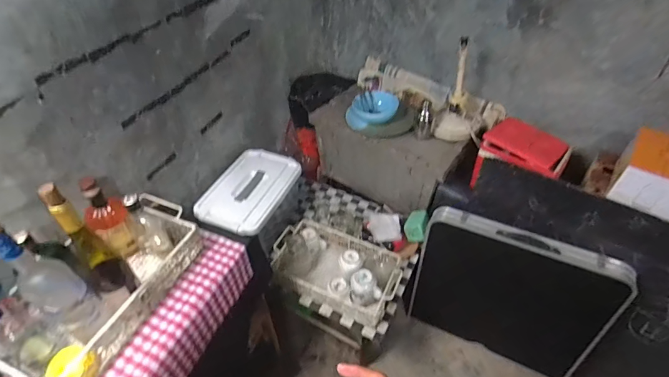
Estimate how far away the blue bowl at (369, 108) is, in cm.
146.0
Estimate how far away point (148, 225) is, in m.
0.847
